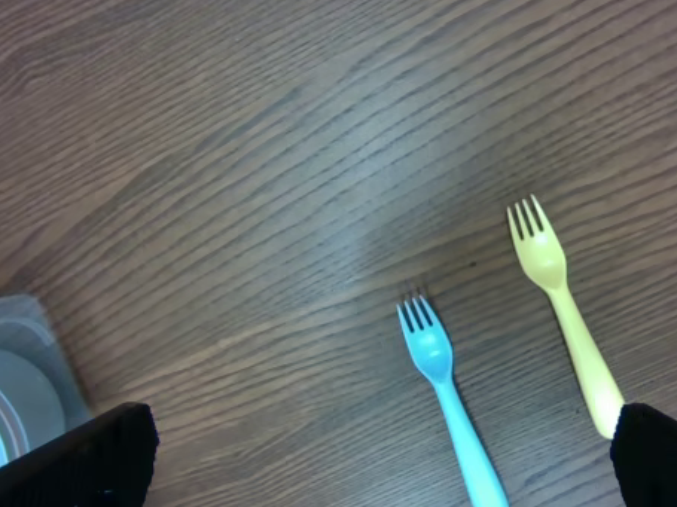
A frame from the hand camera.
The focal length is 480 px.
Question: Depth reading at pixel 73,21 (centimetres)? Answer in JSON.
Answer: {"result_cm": 30.9}

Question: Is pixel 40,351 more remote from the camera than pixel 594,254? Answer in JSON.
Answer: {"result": true}

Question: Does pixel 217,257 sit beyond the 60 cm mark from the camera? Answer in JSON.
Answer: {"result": false}

